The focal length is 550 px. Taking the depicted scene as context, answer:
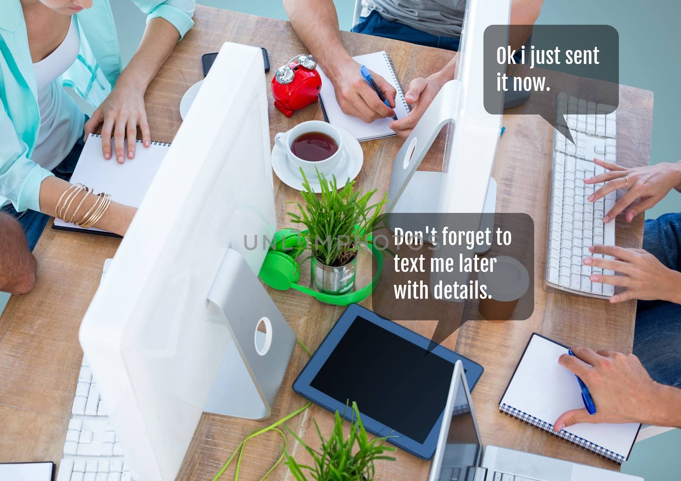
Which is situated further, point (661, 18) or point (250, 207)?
point (661, 18)

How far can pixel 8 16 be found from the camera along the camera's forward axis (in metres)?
1.03

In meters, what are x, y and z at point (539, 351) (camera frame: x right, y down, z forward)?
(0.32, 0.18, 0.90)

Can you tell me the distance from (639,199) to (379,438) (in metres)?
0.77

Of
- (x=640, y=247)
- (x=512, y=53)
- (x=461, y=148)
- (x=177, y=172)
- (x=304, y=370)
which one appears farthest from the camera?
(x=512, y=53)

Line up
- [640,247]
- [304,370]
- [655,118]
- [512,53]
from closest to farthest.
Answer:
1. [304,370]
2. [640,247]
3. [512,53]
4. [655,118]

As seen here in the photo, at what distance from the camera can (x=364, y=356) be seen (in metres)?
0.87

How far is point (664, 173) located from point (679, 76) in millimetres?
1662

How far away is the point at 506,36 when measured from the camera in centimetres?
73

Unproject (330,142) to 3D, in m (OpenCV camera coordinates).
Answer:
(-0.02, -0.18, 1.04)

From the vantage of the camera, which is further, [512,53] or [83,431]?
[512,53]

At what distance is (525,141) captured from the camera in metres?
1.16

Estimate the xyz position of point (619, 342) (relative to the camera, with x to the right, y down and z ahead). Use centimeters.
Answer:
(47, 17, 92)

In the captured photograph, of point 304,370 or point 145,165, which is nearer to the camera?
point 304,370

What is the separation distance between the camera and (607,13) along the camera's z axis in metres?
2.59

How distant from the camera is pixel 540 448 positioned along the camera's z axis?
0.82 meters

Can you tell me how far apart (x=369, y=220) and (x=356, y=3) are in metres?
1.03

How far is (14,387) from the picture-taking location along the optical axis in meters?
0.85

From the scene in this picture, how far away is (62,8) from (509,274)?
38.3 inches

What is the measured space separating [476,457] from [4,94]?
42.4 inches

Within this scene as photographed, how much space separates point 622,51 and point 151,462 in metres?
2.62

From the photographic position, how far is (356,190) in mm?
1072

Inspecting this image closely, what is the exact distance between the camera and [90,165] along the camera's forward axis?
3.58 feet
